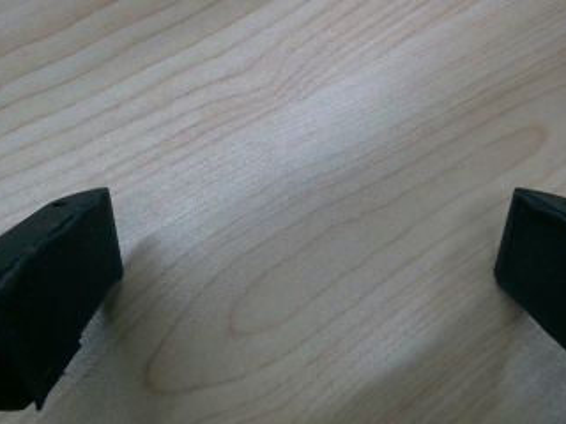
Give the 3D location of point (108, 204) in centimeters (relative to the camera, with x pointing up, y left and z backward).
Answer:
(0.2, 3.6, -8.0)

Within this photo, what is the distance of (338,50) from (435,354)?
9.3 centimetres

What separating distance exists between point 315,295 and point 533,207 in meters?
0.049

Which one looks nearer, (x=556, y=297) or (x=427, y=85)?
(x=556, y=297)

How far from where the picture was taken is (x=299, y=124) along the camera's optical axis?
0.112 meters

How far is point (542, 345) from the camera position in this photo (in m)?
0.089

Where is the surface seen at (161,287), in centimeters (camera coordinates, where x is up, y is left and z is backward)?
(-1.8, 3.0, -9.3)

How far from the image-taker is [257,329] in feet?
0.295

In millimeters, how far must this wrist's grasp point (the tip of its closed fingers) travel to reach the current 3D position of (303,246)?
16

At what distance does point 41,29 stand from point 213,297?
0.350 feet

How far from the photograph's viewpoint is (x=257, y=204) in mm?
102

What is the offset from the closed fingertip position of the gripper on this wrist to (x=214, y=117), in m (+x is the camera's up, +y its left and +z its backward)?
(0.030, 0.029, -0.001)

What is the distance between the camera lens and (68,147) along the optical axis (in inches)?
4.23

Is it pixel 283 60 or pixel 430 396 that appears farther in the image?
pixel 283 60

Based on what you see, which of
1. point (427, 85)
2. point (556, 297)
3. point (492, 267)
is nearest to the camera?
point (556, 297)

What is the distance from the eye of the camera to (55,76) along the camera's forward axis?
11.7cm

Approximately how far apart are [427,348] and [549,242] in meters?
0.035

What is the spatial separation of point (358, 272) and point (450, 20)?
95mm

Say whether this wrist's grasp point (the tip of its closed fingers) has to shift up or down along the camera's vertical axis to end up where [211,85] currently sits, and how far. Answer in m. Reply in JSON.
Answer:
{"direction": "up", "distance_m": 0.041}

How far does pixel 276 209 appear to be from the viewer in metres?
0.102

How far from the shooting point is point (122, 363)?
0.087 meters

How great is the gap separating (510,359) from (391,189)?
0.049m

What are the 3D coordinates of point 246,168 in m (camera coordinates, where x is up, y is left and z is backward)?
(0.012, 0.010, -0.106)

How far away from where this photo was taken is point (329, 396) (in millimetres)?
85

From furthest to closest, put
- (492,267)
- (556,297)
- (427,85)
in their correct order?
(427,85)
(492,267)
(556,297)

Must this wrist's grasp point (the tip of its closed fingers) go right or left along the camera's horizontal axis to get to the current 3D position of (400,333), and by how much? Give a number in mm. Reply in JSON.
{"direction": "right", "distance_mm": 18}

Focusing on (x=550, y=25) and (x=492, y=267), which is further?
(x=550, y=25)
